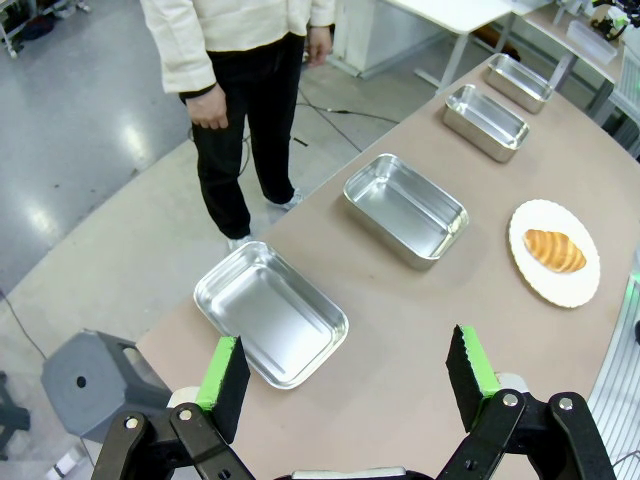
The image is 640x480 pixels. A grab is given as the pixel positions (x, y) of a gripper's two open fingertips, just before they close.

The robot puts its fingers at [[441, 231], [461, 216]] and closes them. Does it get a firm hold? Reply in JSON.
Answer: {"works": false, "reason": "off_balance"}

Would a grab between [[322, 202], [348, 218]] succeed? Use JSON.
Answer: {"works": false, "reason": "finger_hits_object"}

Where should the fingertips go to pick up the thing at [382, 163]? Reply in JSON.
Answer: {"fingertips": [[431, 246], [452, 263]]}

